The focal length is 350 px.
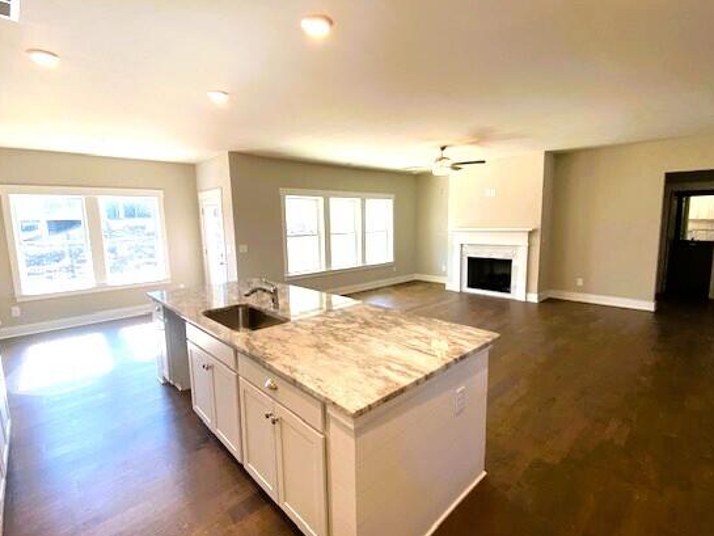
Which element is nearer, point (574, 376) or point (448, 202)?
point (574, 376)

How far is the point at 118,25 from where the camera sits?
1.81 metres

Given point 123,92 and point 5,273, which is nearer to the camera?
point 123,92

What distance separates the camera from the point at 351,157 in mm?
6054

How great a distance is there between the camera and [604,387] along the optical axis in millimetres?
3217

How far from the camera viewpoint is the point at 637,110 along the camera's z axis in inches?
145

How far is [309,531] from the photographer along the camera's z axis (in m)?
1.60

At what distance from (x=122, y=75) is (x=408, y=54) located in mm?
2018

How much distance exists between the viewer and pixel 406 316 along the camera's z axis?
2367 mm

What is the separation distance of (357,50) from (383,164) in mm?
4747

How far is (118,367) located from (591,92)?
528 cm

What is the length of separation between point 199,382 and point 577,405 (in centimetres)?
293

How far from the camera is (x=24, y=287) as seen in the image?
15.7ft

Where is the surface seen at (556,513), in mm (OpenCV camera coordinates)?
(1022, 1262, 1887)

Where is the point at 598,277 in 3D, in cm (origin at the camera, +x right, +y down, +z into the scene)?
(406, 14, 612)

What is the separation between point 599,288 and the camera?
242 inches

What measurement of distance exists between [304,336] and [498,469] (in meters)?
1.45

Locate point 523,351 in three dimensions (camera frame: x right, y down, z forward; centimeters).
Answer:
(185, 93, 403)

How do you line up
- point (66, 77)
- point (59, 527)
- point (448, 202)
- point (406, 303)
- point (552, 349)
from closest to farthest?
point (59, 527), point (66, 77), point (552, 349), point (406, 303), point (448, 202)

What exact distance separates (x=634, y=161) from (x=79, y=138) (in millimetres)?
7835

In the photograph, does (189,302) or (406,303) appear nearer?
(189,302)

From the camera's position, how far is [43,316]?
4952 millimetres

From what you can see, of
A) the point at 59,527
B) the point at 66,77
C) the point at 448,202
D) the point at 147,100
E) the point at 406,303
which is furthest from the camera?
the point at 448,202
